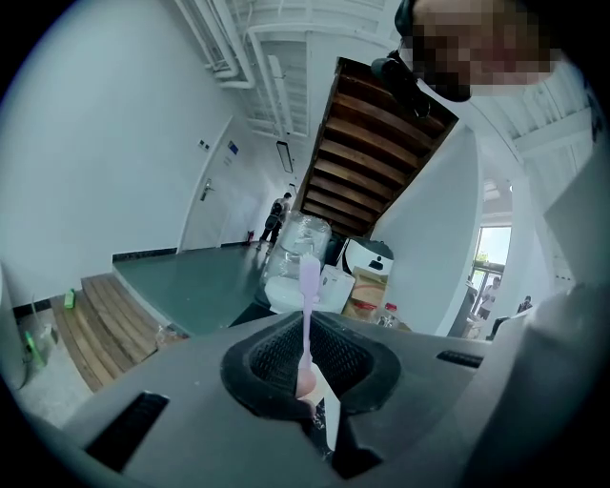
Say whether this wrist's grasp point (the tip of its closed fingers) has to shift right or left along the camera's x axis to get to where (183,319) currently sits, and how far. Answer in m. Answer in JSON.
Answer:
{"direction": "left", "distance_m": 0.953}

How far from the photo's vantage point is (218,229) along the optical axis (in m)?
2.670

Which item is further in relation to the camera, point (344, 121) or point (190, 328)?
point (344, 121)

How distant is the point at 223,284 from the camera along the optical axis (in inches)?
64.38

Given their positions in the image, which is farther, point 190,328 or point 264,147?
point 264,147

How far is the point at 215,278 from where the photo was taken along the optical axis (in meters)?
1.688

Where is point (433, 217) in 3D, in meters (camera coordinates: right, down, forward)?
(1.342, -0.258, 1.203)

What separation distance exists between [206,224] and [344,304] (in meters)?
2.503

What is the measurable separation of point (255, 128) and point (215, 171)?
117.0 centimetres

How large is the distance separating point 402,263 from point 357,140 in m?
1.558

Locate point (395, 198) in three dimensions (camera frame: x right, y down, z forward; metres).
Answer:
(1.341, -0.651, 1.893)

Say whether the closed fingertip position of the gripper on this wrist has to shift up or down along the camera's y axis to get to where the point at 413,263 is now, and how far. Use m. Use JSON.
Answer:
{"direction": "down", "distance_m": 0.173}

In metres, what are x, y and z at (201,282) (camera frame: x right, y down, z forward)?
(-1.217, 0.476, 1.452)

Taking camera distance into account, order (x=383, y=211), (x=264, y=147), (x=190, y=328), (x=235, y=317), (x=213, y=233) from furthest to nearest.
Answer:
(x=264, y=147) > (x=213, y=233) > (x=383, y=211) > (x=235, y=317) > (x=190, y=328)

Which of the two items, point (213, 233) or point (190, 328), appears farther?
point (213, 233)

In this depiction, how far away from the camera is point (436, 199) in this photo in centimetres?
121.0

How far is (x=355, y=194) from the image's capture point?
2160mm

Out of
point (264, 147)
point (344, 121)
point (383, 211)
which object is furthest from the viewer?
point (264, 147)

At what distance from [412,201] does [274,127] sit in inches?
98.02

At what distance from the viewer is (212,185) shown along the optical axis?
200.9 cm

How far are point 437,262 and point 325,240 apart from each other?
3.746 feet

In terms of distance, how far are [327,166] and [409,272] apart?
1.717m

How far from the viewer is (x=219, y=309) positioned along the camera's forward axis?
117.6cm

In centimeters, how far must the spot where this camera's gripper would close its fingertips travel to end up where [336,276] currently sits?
112.1

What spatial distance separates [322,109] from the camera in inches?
57.49

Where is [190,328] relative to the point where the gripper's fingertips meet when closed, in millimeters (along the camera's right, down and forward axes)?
(-858, 585, 692)

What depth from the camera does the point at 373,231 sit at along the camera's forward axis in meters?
2.585
